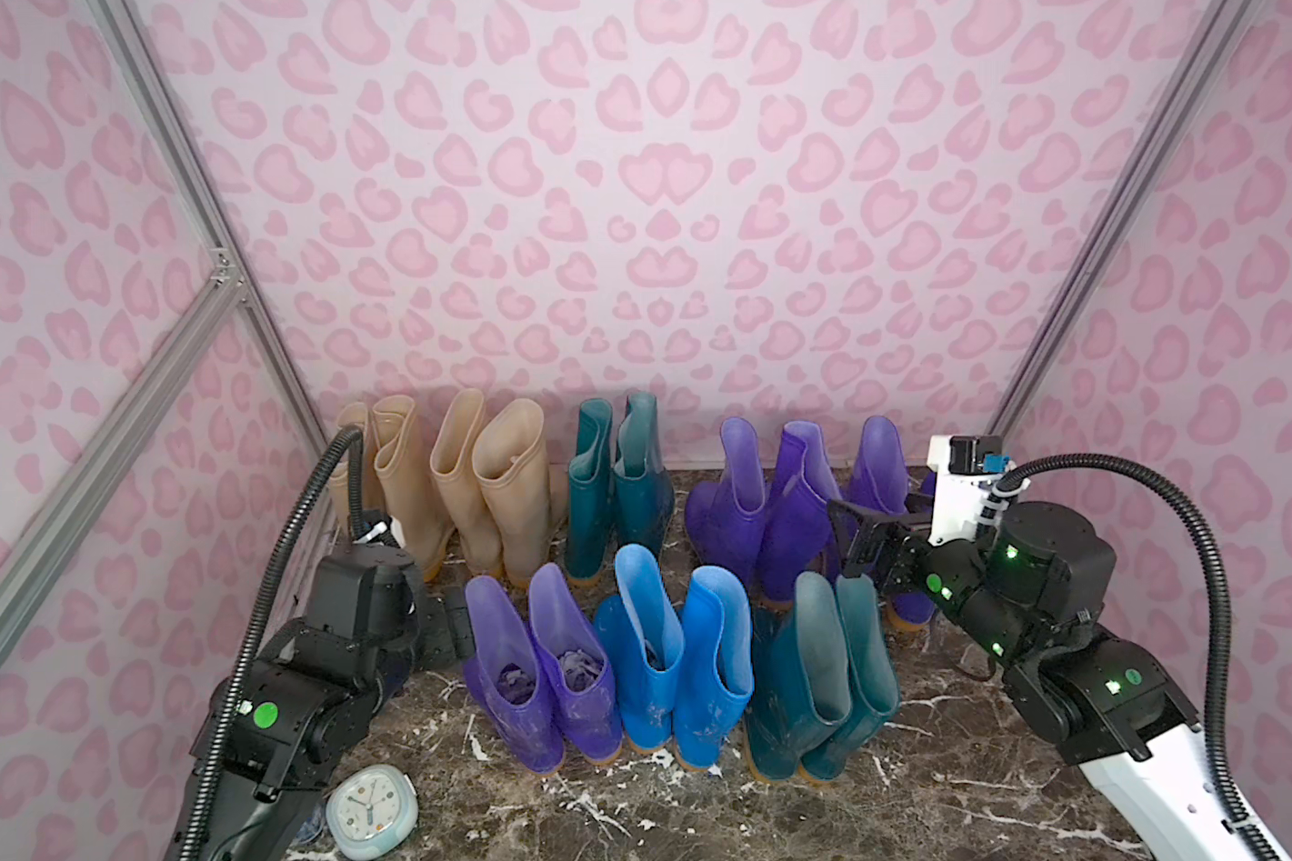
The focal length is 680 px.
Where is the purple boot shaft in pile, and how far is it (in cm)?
(805, 488), 84.1 cm
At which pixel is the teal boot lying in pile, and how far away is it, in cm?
(645, 496), 87.3 cm
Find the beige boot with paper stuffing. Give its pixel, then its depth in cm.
(509, 449), 94.2 cm
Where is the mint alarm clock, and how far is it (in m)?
(371, 812), 0.830 m
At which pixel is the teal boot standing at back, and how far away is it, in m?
(588, 511), 0.908 m
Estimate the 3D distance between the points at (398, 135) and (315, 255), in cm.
21.7
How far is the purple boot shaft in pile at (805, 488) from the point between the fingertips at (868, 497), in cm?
18.0
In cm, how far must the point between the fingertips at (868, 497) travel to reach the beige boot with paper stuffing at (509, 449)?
49.1
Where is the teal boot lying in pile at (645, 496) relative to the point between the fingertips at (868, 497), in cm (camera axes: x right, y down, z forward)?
-21.1, -1.0, 21.0
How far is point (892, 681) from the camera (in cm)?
67.6
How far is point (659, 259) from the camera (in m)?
0.978
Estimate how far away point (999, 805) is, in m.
0.854
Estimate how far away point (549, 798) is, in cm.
86.5
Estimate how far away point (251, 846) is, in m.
0.395
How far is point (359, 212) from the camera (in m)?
0.921
